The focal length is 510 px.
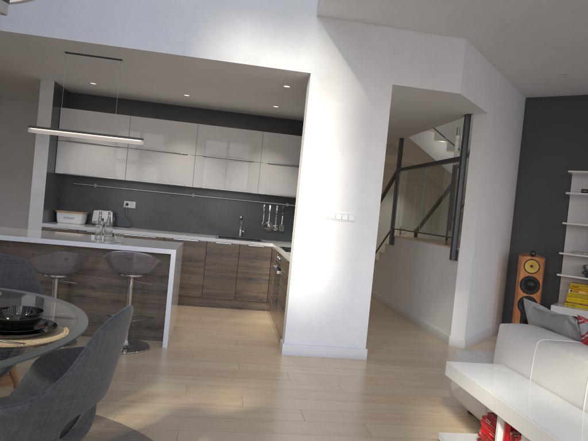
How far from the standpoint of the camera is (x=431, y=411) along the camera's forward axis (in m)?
3.51

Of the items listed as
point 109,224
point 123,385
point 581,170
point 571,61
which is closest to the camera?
point 123,385

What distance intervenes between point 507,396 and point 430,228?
3.89 meters

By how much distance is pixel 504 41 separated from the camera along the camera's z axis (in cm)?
463

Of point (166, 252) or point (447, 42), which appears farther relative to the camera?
point (447, 42)

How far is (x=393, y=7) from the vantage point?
4.12m

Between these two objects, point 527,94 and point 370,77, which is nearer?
point 370,77

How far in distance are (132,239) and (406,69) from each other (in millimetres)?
3029

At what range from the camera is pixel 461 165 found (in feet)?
18.1

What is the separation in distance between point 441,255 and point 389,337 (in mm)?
1145

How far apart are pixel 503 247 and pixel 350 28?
3.42 metres

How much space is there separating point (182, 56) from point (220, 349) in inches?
101

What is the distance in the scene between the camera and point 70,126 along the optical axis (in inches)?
243

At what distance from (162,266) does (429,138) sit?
5815 millimetres

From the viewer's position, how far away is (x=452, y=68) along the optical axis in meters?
4.65

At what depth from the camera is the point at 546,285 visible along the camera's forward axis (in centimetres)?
625

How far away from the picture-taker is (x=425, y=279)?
6304 millimetres

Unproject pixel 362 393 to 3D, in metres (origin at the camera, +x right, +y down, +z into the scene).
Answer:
(0.50, 1.27, 3.74)

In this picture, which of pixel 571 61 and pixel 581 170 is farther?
pixel 581 170

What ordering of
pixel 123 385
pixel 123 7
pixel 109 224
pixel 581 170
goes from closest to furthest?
pixel 123 385, pixel 123 7, pixel 109 224, pixel 581 170

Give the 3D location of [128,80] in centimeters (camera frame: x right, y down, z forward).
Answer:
(-178, -150, 548)

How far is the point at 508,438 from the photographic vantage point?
2445 millimetres

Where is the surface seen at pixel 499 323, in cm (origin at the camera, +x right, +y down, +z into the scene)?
(262, 131, 649)
